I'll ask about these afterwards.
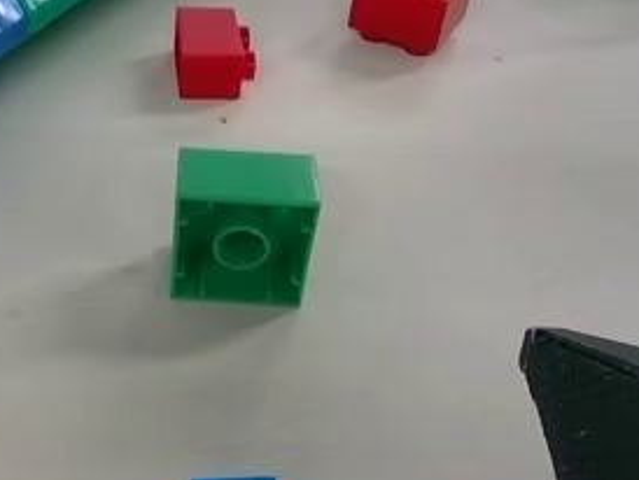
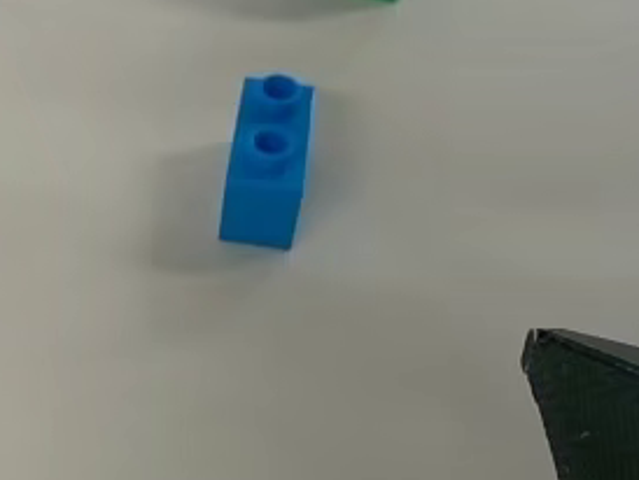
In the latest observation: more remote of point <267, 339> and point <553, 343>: point <267, 339>
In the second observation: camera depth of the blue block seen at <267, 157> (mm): 183
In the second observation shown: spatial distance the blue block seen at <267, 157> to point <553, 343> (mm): 93
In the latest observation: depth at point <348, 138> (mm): 214
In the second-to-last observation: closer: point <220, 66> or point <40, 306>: point <40, 306>
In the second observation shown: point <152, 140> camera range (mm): 208
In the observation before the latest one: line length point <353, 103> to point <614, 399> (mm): 214
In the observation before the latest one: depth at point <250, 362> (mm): 208
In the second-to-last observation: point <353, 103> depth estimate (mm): 295
